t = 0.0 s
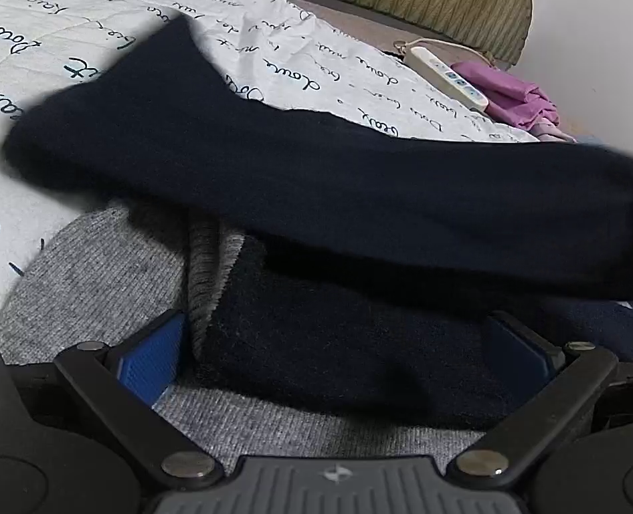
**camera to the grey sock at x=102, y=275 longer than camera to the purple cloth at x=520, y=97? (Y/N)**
N

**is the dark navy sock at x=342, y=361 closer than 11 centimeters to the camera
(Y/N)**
N

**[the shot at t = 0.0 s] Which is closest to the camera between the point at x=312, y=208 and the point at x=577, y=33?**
Should be the point at x=312, y=208.

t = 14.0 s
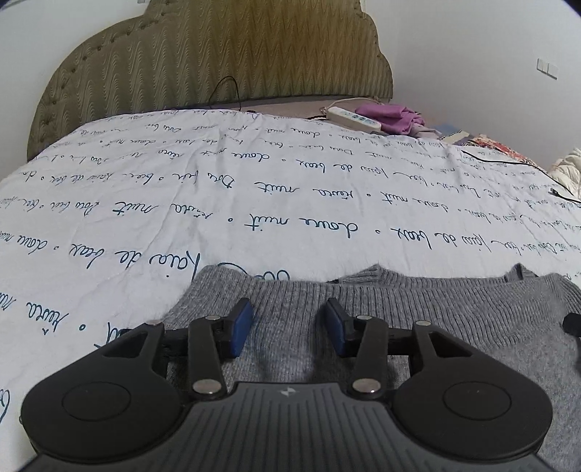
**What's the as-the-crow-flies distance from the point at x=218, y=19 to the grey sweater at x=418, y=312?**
It's about 95.5 centimeters.

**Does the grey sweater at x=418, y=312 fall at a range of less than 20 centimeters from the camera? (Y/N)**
Y

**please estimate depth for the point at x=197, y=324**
Looks like 9.6 centimeters.

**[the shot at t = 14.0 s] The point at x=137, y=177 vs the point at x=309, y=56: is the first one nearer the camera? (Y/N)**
Y

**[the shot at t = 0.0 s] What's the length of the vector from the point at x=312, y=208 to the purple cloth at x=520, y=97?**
About 83.2 centimeters, straight-line.

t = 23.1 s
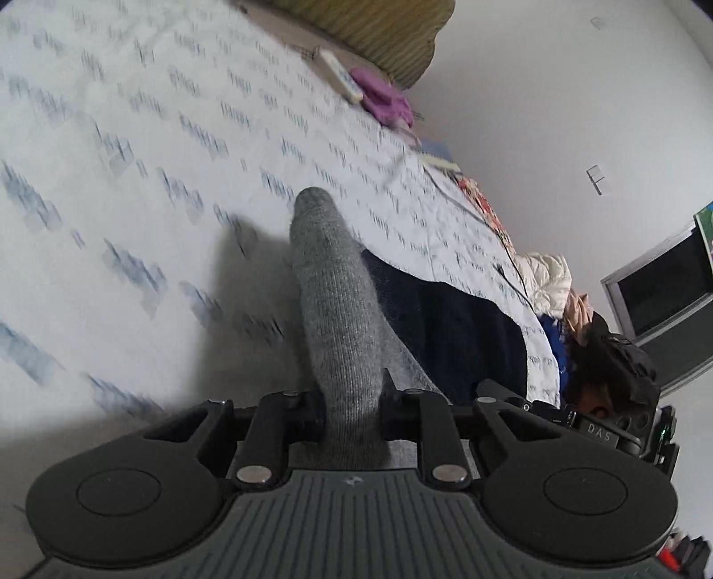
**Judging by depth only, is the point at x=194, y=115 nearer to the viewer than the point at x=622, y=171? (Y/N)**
Y

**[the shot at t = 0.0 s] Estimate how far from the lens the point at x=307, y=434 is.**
It's roughly 13.5 centimeters from the lens.

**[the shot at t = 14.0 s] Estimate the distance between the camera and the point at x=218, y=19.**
I'd say 64.0 centimeters.

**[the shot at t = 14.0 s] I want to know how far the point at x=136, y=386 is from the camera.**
5.4 centimeters, roughly.

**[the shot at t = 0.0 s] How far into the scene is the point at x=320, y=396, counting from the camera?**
14.0 centimeters, roughly.

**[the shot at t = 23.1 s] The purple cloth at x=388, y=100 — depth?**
The camera is 79.9 centimeters from the purple cloth at x=388, y=100.

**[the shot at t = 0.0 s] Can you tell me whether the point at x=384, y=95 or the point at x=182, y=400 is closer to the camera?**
The point at x=182, y=400 sits closer.

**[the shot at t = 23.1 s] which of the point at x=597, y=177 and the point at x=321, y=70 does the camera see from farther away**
The point at x=597, y=177 is the more distant one.

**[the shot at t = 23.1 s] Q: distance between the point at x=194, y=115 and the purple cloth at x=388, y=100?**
It's about 72.8 centimeters.

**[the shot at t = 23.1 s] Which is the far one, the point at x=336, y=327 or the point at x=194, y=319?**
The point at x=194, y=319 is further away.

